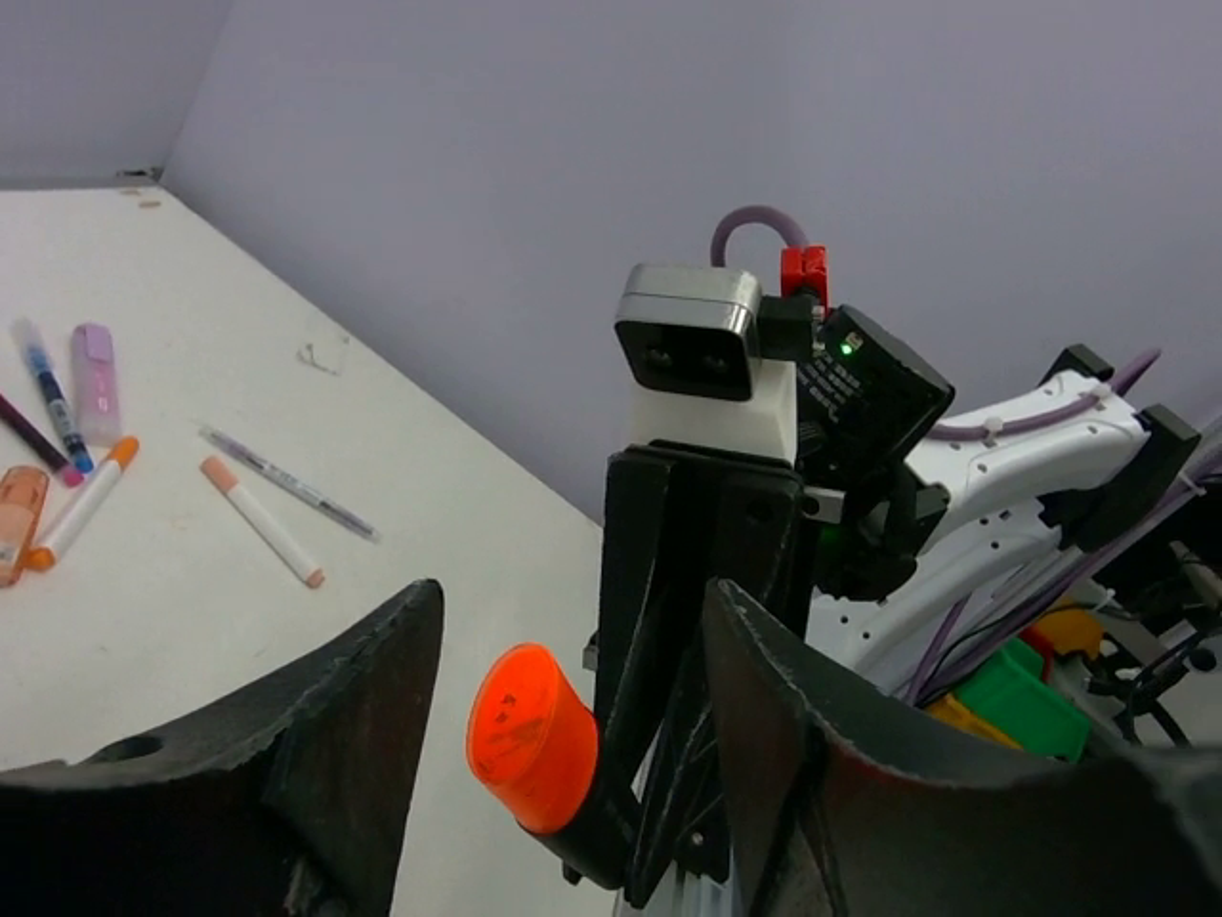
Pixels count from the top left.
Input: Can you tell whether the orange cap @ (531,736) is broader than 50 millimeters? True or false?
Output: false
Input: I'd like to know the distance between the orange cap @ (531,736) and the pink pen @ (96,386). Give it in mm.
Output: 519 millimeters
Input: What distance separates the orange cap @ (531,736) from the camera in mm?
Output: 129 millimeters
